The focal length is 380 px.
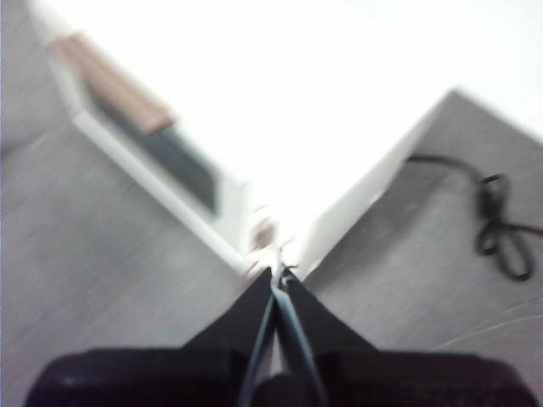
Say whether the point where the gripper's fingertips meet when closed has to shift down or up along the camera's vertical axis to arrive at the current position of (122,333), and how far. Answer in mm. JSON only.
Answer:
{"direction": "down", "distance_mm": 107}

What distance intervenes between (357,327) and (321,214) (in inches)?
8.30

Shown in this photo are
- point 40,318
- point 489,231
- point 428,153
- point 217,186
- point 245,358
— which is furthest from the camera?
point 428,153

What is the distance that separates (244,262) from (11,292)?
0.242 metres

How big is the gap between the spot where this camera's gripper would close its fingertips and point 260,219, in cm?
17.6

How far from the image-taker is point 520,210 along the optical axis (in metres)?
0.543

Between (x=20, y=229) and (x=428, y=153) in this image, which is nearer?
(x=20, y=229)

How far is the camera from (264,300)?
0.336ft

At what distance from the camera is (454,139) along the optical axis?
60.2cm

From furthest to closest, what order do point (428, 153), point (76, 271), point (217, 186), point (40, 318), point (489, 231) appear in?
point (428, 153)
point (489, 231)
point (76, 271)
point (40, 318)
point (217, 186)

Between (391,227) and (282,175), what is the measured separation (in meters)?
0.275

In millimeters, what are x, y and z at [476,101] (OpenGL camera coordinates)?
(339, 173, -659)

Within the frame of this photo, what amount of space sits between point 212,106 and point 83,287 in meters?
0.253

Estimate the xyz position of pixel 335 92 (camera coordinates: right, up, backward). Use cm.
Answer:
(4.9, 9.3, -32.4)

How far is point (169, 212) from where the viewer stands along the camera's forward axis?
47.0 centimetres

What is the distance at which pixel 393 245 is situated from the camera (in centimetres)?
48.6

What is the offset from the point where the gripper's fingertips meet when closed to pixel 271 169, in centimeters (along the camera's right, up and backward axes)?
(-0.5, 5.0, -13.9)

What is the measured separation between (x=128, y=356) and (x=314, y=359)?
0.113 ft

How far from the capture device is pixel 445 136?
60.2cm

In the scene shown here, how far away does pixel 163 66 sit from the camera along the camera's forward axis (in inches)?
12.24

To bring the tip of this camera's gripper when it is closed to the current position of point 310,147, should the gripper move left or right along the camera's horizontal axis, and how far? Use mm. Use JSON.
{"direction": "right", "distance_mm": 24}

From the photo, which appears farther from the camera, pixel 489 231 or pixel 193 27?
pixel 489 231

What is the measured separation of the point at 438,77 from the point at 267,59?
0.158m

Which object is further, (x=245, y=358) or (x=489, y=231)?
(x=489, y=231)

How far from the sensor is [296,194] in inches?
10.46

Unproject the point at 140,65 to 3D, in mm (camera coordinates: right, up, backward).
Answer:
(-111, 110, -309)

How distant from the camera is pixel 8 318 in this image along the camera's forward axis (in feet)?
1.246
